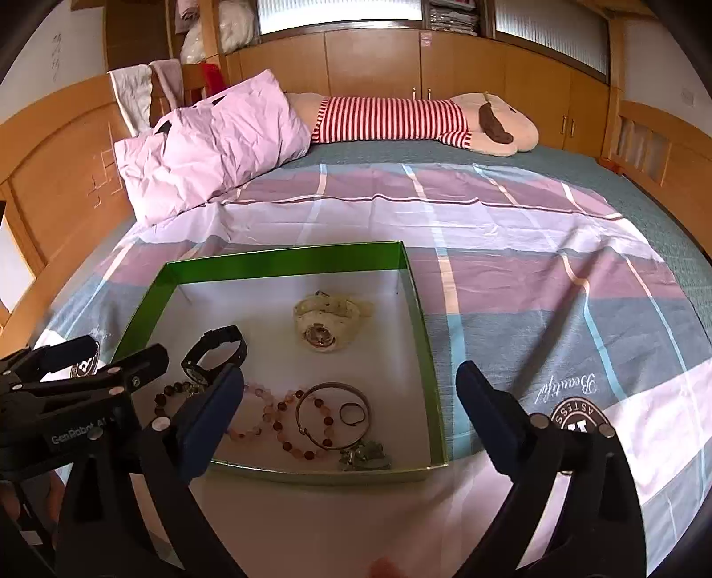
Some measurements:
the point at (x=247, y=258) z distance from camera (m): 0.275
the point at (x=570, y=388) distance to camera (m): 0.198
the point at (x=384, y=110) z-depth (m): 0.801
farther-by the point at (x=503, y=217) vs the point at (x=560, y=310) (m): 0.169
